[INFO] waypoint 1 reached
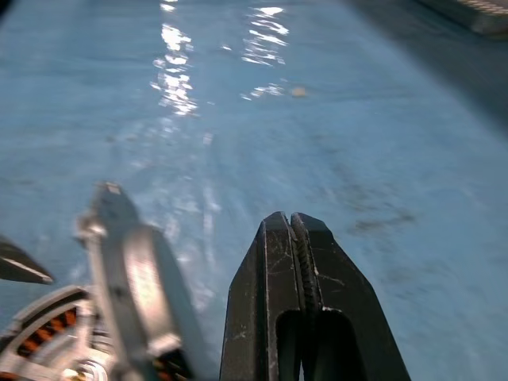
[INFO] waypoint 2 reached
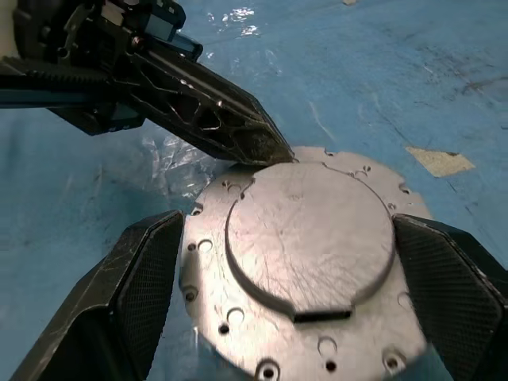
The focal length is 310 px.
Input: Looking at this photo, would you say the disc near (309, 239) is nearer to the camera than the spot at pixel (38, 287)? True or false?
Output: true
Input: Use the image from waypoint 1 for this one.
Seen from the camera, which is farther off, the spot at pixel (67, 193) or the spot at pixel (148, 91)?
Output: the spot at pixel (148, 91)
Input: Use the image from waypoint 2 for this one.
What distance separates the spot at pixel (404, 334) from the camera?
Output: around 0.079m
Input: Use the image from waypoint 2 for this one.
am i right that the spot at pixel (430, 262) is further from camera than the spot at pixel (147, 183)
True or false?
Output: false
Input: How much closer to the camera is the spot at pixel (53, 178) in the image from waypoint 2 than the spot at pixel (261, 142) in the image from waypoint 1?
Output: 0.099m
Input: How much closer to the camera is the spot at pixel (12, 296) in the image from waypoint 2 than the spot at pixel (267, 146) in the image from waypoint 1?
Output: 0.144m
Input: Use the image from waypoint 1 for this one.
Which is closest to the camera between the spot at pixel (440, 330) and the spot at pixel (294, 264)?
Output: the spot at pixel (294, 264)
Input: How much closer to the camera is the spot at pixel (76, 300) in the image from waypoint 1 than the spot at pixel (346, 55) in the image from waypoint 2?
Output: 0.104m
